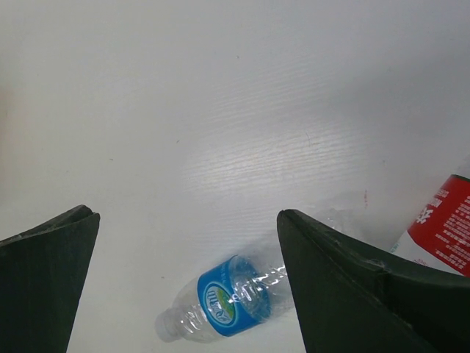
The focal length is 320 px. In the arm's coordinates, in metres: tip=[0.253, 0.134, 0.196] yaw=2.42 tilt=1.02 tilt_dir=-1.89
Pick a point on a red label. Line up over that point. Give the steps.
Red label: at (456, 229)
Spot straight below the gripper: (290, 199)
Gap right in the image ≈ 0.119 m
Gap up in the image ≈ -0.014 m
Image right, in the arm's axes = (cos(yaw), sin(yaw)) = (cos(2.42), sin(2.42)) = (-0.751, 0.661)
Image up, in the arm's axes = (-sin(yaw), cos(yaw)) = (-0.661, -0.751)
Move = gap right × image right + gap up × image up = 0.119 × (-0.751, 0.661) + (-0.014) × (-0.661, -0.751) = (-0.080, 0.089) m
New position = tip + move = (0.253, 0.134) + (-0.080, 0.089) = (0.173, 0.223) m
Length of the move = √((-0.080)² + 0.089²) = 0.120 m
Lined up before moving (within 0.02 m)? 0.120 ≥ 0.02, so no
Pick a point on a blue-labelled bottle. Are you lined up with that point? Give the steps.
Blue-labelled bottle: at (238, 296)
Spot straight below the gripper: (290, 199)
Gap right in the image ≈ -0.030 m
Gap up in the image ≈ -0.082 m
Image right, in the arm's axes = (cos(yaw), sin(yaw)) = (cos(2.42), sin(2.42)) = (-0.751, 0.661)
Image up, in the arm's axes = (-sin(yaw), cos(yaw)) = (-0.661, -0.751)
Move = gap right × image right + gap up × image up = -0.030 × (-0.751, 0.661) + (-0.082) × (-0.661, -0.751) = (0.077, 0.042) m
New position = tip + move = (0.253, 0.134) + (0.077, 0.042) = (0.330, 0.176) m
Length of the move = √(0.077² + 0.042²) = 0.088 m
Lined up (within 0.02 m)? 0.088 ≥ 0.02, so no
